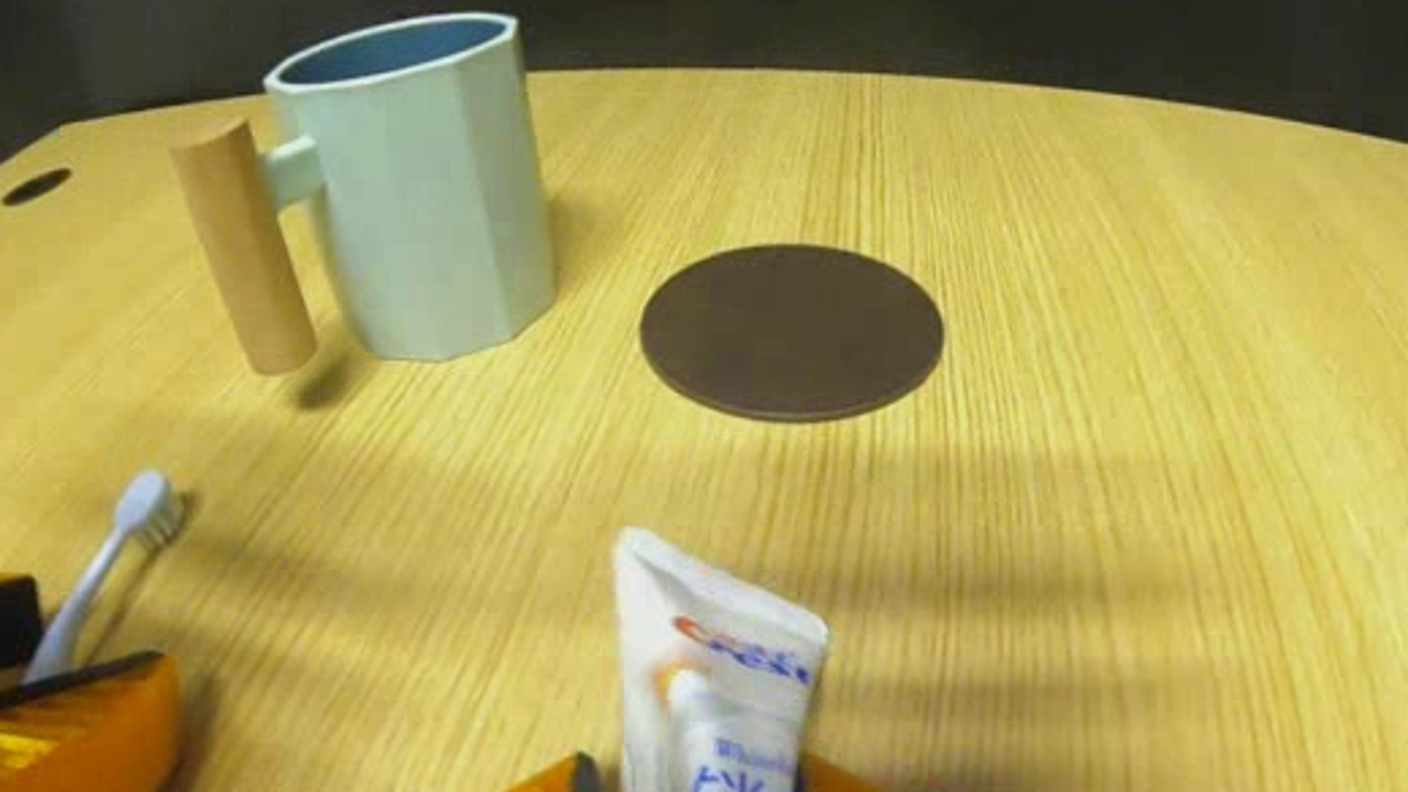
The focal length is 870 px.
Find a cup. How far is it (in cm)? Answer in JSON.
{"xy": [397, 99], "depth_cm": 18.6}
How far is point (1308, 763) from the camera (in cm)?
12.2
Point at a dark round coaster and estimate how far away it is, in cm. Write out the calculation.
Pixel: (793, 329)
Edge pixels: (641, 332), (942, 332)
Size in the image = 942 − 641 = 301 px
Physical size ≈ 8.5 cm
Depth = focal length × physical size ÷ size in the image = 870 × 8.5 ÷ 301 = 24.6 cm
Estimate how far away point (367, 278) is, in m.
0.223
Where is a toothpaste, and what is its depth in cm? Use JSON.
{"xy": [722, 649], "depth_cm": 14.0}
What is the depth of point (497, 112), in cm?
20.6
